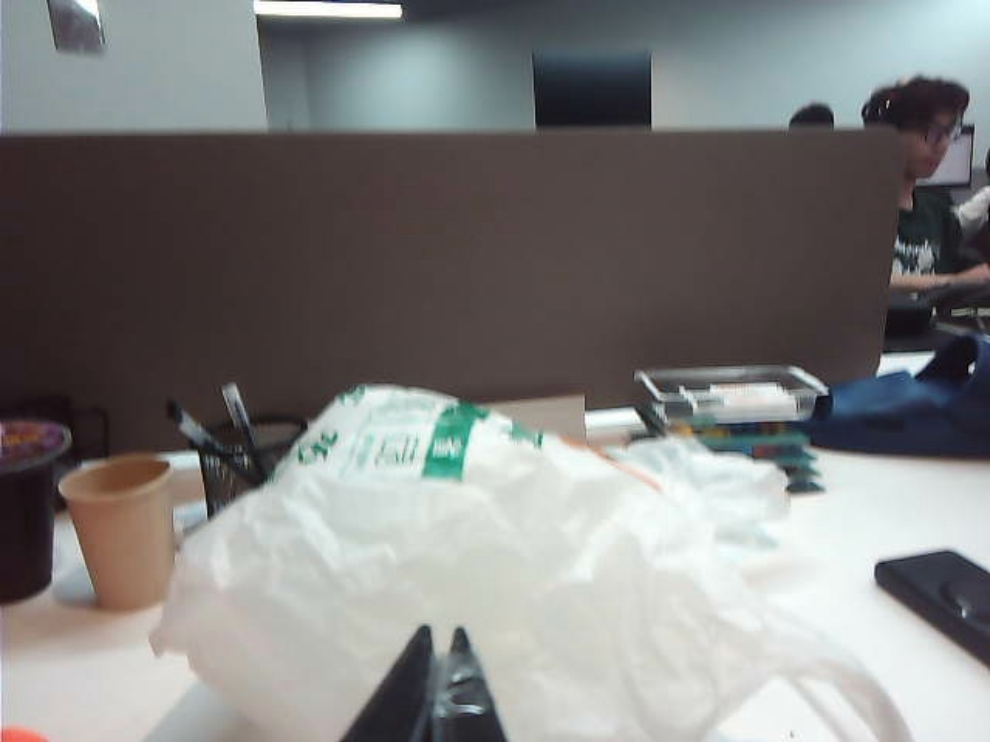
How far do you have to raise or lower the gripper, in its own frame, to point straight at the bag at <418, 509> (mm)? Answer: down 148
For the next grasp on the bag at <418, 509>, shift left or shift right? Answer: left
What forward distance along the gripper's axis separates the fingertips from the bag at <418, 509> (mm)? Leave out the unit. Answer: 206
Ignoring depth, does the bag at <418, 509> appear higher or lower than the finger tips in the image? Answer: higher
